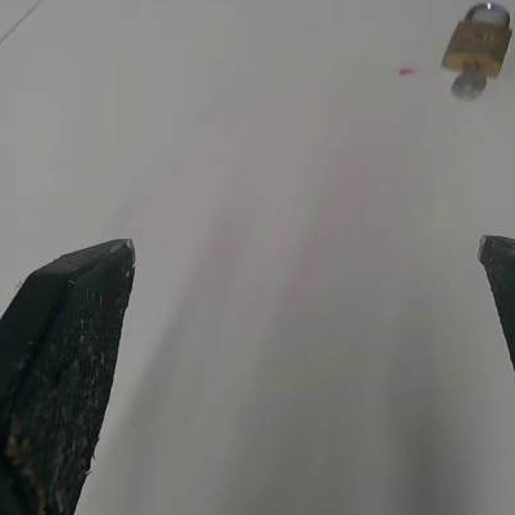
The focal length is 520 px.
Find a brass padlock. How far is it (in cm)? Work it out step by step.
Pixel: (478, 47)
Opposite edges: (452, 39), (503, 60)
Apparent span = sqrt((503 - 452)**2 + (60 - 39)**2) = 55 px
True span ~ 2.3 cm
Distance from the camera = focal length * true span / apparent span = 520 * 2.3 / 55 = 21.7 cm
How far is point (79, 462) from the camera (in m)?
0.073
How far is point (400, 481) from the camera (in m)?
0.130
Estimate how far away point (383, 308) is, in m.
0.159
